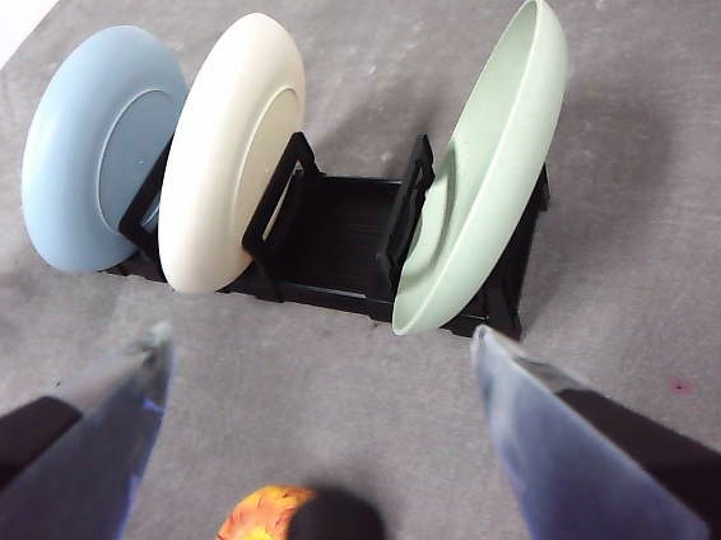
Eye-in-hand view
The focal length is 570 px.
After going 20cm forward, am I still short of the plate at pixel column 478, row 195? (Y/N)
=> N
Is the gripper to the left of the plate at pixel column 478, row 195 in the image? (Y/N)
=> Y
